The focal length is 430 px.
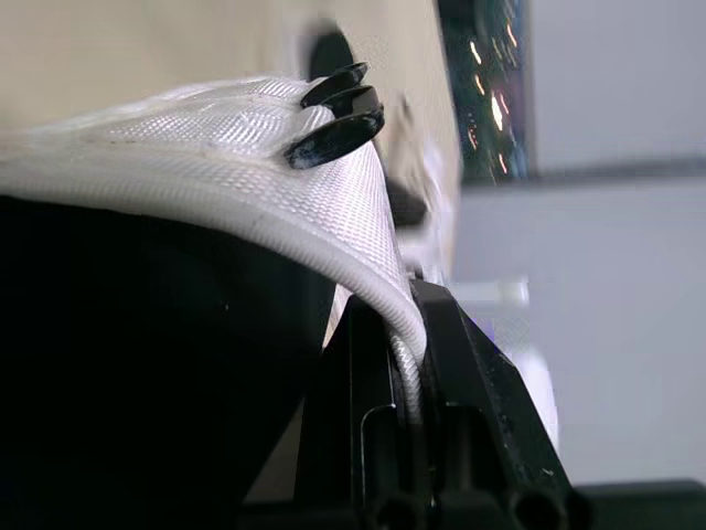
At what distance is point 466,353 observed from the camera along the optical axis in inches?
2.46

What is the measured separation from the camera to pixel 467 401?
5.7cm

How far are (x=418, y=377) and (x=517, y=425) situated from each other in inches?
0.59

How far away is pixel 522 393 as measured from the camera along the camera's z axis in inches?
2.43

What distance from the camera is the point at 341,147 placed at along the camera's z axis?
0.234 feet

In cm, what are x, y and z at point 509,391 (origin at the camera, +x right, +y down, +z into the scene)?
(2.2, 1.8, 6.1)

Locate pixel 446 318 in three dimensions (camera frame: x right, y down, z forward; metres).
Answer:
(0.014, 0.008, 0.069)

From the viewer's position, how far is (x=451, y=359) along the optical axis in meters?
0.062

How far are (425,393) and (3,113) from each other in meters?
0.111

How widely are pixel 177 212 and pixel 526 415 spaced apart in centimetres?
5.6

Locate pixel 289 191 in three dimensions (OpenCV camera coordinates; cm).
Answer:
(-1.0, -1.1, 6.5)

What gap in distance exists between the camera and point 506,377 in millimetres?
63

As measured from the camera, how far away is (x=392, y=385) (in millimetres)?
61

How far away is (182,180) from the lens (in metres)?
0.060

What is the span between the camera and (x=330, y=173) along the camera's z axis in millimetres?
73
